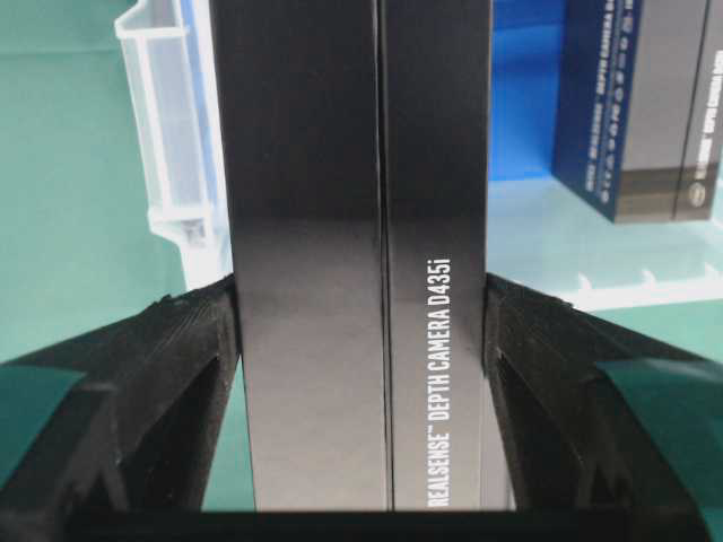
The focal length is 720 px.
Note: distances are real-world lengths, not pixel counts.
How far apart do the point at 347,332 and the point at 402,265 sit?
0.019m

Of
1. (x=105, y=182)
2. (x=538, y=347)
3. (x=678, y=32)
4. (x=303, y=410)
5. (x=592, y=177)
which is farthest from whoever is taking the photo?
(x=105, y=182)

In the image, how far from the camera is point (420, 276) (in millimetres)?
151

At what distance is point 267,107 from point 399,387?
67 millimetres

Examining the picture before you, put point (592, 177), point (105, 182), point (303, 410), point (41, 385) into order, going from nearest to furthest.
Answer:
point (41, 385)
point (303, 410)
point (592, 177)
point (105, 182)

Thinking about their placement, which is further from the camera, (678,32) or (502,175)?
(502,175)

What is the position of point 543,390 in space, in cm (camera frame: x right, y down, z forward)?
(3.2, 2.1, 12.0)

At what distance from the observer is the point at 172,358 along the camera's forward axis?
4.55 inches

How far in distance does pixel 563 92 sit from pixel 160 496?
36.1 cm

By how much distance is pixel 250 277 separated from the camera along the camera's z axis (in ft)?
0.494

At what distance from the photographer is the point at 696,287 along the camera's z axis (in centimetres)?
32.6

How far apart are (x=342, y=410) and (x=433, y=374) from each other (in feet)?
0.071

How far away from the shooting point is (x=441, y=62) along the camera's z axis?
13.7cm

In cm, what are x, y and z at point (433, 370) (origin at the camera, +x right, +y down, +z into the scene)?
(1.8, 2.3, 15.8)

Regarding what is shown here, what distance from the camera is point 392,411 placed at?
161 millimetres

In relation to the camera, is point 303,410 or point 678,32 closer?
point 303,410

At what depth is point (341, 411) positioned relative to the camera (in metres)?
0.161

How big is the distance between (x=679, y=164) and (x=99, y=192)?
0.327m

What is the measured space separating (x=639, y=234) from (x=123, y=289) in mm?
313

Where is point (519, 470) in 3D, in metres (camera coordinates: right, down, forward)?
(0.031, 0.038, 0.134)

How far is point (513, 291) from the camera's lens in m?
0.147

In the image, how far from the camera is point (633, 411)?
0.091m
